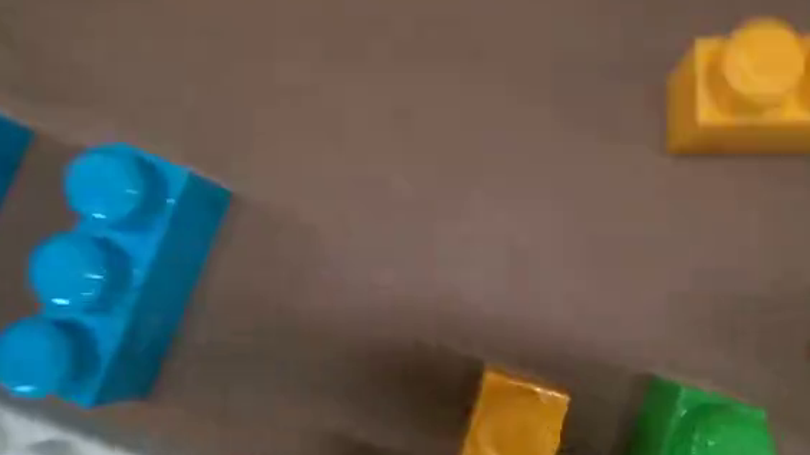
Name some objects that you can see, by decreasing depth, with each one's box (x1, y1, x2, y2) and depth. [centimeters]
1. blue toy brick: [0, 116, 33, 205], 23.4 cm
2. blue toy brick: [0, 145, 230, 408], 19.1 cm

